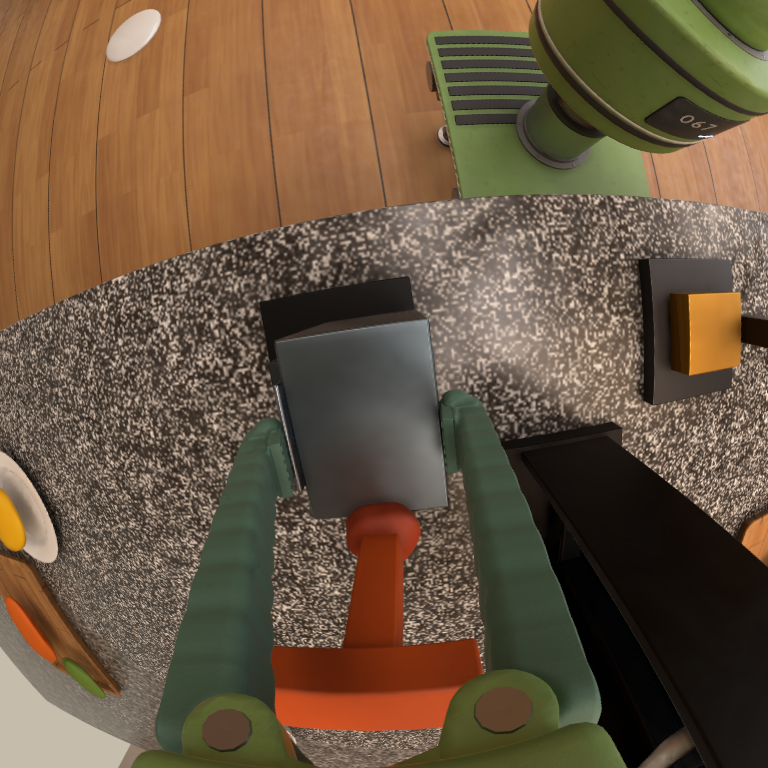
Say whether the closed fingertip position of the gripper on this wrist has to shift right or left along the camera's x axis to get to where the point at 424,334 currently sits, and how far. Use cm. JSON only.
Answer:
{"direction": "right", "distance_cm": 3.4}

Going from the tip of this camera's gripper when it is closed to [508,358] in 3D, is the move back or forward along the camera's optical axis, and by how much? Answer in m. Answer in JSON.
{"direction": "forward", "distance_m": 0.198}

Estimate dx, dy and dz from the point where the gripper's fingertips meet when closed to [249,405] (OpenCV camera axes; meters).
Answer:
(-0.158, -0.006, 0.225)

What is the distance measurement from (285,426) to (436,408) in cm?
8.9

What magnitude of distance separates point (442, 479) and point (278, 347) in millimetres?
127

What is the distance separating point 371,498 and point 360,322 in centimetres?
11.7

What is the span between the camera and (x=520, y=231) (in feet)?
1.294

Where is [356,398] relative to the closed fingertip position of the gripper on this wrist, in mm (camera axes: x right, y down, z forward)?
(-4, -25, -14)

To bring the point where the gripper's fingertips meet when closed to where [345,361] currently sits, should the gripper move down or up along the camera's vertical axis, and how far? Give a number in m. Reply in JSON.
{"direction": "up", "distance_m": 0.046}

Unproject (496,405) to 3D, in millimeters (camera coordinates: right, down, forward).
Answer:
(136, 26, 442)

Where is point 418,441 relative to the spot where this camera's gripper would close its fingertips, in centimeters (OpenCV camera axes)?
(3.2, 0.1, -1.0)

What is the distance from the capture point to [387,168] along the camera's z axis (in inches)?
47.56

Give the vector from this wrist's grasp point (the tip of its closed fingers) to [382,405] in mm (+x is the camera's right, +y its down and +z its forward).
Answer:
(11, -21, -14)

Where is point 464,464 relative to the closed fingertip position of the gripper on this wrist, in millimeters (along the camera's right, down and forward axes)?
(45, 0, -82)

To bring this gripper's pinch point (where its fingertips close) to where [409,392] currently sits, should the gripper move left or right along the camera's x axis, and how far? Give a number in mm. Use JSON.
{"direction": "right", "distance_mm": 27}

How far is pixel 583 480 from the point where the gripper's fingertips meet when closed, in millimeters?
240

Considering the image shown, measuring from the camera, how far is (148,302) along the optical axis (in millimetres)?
431

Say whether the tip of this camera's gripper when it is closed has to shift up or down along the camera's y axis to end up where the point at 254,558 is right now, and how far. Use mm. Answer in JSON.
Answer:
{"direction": "down", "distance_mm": 21}

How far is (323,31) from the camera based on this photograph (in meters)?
1.063

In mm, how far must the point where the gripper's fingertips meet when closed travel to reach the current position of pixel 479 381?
243
